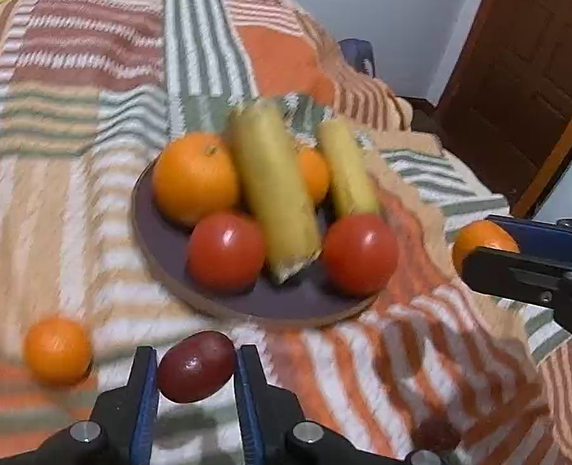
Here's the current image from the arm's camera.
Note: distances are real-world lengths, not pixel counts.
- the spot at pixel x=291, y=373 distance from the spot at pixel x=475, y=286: 108 mm
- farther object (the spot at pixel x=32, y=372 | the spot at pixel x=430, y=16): The spot at pixel x=430, y=16
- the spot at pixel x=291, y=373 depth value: 201 mm
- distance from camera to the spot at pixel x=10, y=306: 179 mm
